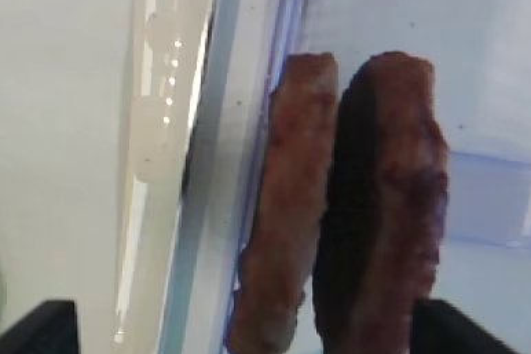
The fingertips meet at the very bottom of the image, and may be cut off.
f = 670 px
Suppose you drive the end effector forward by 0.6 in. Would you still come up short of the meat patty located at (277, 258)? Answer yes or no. Yes.
